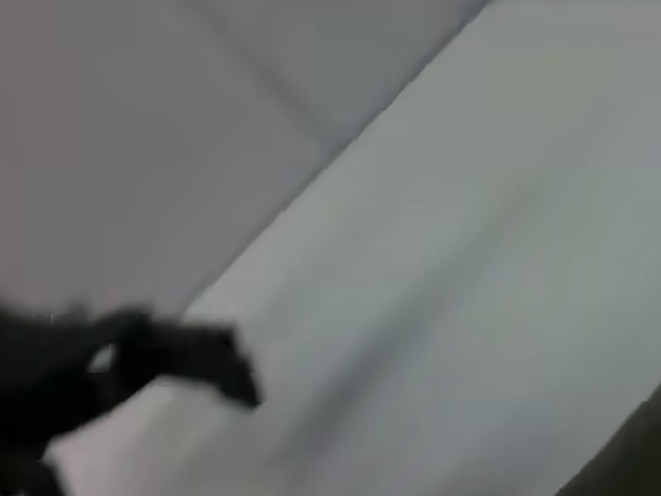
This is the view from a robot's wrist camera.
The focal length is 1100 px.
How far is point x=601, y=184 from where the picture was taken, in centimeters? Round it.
About 60 cm.
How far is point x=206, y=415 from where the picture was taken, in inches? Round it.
29 in from the camera.
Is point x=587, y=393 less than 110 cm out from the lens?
yes
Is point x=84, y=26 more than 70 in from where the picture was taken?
no
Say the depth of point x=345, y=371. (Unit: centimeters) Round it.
It's about 66 cm away.
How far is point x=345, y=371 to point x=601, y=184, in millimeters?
The distance is about 187 mm.
